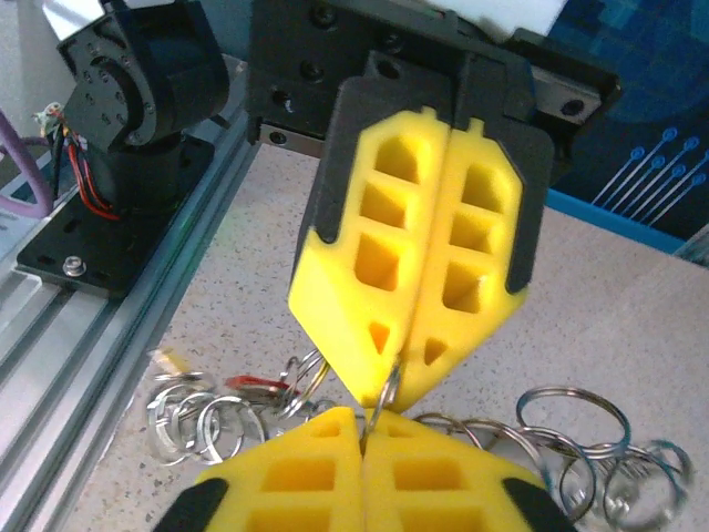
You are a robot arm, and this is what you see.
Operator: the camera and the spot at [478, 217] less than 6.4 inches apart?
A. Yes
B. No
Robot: A
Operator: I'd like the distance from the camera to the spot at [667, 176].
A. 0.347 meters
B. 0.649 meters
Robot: B
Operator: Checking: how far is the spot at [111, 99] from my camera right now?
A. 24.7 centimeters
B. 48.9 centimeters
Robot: A
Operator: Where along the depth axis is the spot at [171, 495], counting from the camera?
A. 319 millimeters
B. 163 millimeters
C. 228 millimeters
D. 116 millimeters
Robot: C
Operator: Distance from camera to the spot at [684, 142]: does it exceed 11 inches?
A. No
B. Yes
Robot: B
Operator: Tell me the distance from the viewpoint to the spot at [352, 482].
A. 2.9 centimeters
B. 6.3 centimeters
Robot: B
